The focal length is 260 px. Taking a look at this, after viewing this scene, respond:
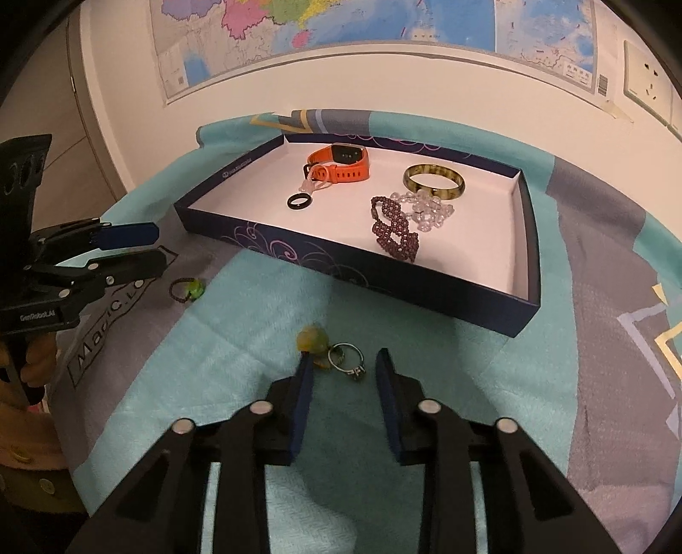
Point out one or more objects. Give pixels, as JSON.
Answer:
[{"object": "silver ring", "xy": [348, 358]}]

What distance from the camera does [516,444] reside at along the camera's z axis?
0.05 metres

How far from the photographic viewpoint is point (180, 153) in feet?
1.92

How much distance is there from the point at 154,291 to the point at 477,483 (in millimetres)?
252

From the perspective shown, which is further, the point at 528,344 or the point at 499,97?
the point at 499,97

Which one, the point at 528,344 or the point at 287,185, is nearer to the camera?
the point at 528,344

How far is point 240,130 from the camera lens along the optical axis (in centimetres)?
41.0

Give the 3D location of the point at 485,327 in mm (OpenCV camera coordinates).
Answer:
(80, 18, 131)

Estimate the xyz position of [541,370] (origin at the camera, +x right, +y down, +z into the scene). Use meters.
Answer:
(0.111, 0.042, 0.110)

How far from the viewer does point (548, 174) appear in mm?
221

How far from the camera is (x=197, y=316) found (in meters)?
0.16

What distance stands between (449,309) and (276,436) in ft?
0.36

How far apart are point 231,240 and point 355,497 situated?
0.637ft

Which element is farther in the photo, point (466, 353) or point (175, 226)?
point (175, 226)

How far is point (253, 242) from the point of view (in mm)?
180

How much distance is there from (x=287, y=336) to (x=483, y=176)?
243 mm

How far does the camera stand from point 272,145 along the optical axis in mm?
290

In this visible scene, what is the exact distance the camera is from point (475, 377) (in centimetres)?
11.6
